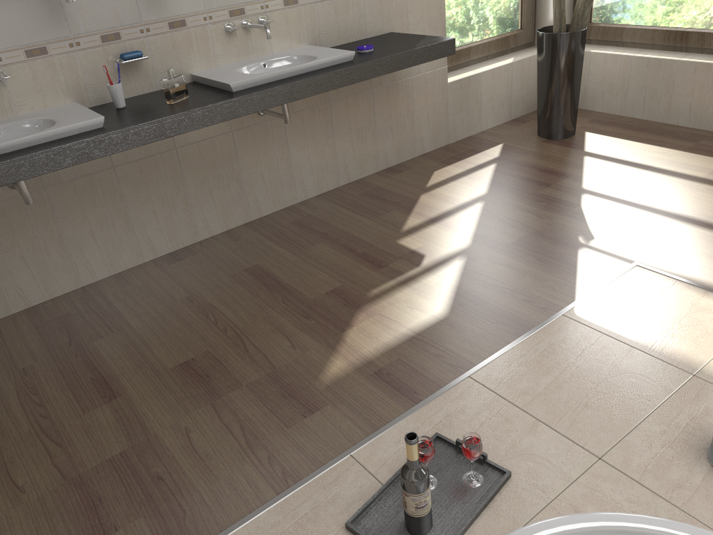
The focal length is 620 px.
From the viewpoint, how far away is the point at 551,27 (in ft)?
12.6

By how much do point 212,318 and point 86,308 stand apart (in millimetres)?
622

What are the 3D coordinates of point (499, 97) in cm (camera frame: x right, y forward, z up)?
(98, 423, 117)

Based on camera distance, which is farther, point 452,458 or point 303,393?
point 303,393

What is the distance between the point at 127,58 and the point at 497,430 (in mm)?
2095

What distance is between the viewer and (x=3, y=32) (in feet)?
7.81

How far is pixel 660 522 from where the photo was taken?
4.91ft

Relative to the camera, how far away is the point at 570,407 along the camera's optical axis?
1887mm

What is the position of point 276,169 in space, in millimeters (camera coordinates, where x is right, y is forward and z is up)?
(-434, 3335, 528)

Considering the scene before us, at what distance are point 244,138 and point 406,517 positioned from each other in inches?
85.8

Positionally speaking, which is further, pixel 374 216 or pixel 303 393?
pixel 374 216

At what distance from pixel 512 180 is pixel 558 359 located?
62.8 inches

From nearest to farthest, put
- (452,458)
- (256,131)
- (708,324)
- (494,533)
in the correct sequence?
(494,533) < (452,458) < (708,324) < (256,131)

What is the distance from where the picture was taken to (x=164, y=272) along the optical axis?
2.95 meters

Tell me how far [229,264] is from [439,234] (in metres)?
1.02

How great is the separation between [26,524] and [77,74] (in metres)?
1.77

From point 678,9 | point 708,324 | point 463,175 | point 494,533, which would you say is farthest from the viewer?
point 678,9

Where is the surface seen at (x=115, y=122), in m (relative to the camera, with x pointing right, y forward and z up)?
(-0.93, 2.38, 0.56)

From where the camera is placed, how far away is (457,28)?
4.04m

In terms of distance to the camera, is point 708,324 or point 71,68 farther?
point 71,68

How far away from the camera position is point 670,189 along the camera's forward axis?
313 centimetres

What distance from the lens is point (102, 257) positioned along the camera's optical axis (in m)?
2.92

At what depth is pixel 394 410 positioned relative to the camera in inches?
77.2
